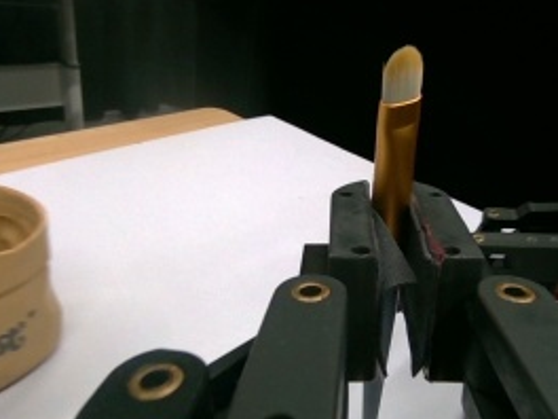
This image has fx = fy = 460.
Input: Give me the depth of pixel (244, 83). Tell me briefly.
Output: Pixel (244, 83) has a depth from the camera of 1.475 meters.
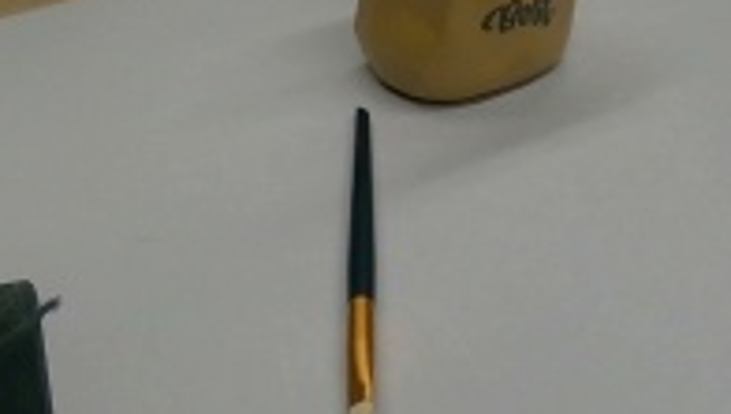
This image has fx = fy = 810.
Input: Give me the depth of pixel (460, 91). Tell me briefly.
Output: Pixel (460, 91) has a depth from the camera of 0.302 meters.
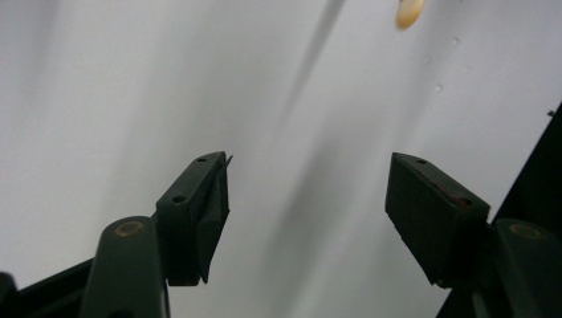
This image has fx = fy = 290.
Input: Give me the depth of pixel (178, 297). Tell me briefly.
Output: Pixel (178, 297) has a depth from the camera of 0.174 meters.
